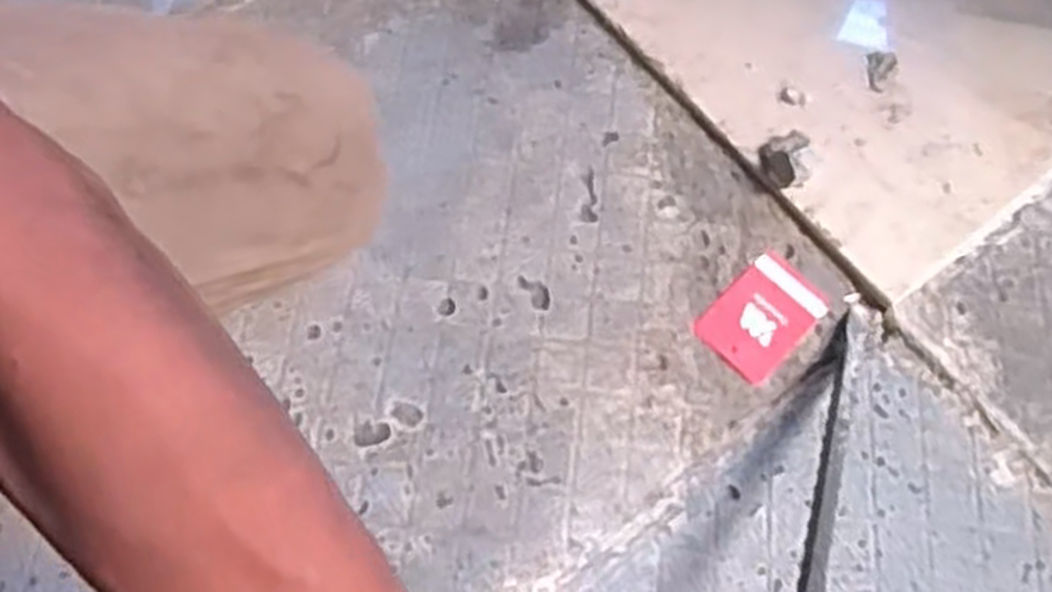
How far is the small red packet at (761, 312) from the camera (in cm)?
57.5
